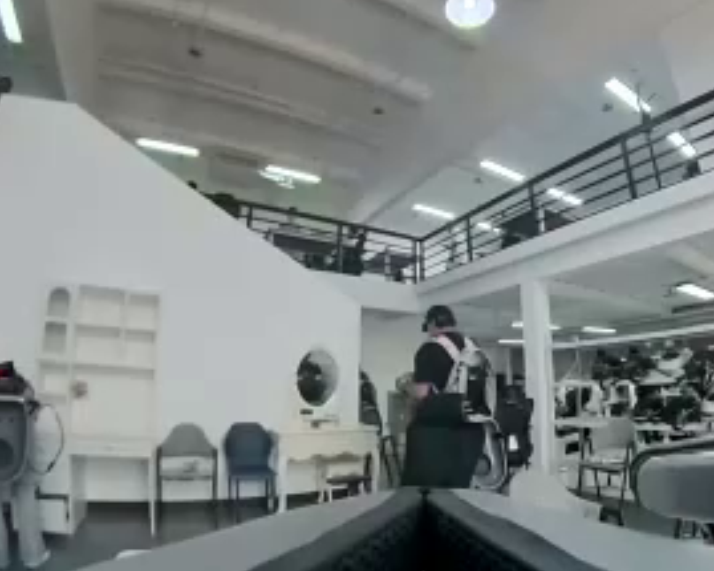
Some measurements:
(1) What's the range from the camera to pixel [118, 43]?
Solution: 4.67 m
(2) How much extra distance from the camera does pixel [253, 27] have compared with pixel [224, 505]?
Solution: 1.42 m
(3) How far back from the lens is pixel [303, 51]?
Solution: 4.80 m
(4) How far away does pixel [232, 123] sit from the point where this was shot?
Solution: 6.14 m
